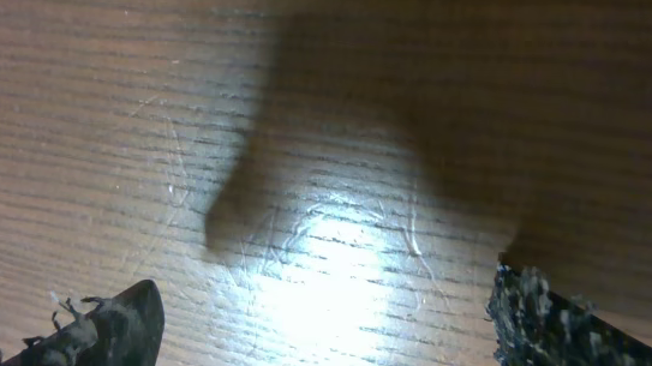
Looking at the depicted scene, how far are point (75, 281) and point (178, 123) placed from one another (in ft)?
0.231

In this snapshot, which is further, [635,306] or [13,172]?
[13,172]

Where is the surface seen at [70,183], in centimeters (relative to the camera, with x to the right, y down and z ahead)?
(-7.4, 0.0, 11.0)

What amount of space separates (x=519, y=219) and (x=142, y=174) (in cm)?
9.6

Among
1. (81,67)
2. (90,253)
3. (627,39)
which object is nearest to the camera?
(627,39)

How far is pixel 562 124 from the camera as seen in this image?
0.264 ft

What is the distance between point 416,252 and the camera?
98mm

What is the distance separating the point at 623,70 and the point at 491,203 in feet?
0.117

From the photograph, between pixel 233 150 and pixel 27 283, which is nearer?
pixel 233 150

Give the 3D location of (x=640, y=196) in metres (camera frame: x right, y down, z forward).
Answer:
(0.066, 0.003, 0.083)

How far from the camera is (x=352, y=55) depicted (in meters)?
0.083

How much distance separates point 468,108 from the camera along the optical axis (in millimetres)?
83

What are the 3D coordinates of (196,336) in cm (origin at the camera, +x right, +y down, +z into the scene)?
(-4.1, 4.9, 12.3)

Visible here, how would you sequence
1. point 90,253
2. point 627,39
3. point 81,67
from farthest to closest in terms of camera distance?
point 90,253
point 81,67
point 627,39

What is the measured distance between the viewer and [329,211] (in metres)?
0.098

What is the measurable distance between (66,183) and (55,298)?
0.046 metres

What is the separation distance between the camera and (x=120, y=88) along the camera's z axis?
96 mm

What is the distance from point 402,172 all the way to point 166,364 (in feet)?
0.341

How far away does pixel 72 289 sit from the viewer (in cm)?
12.6

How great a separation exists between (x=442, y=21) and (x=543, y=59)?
2.1cm

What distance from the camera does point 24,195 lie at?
0.378 feet

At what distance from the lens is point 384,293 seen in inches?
4.08
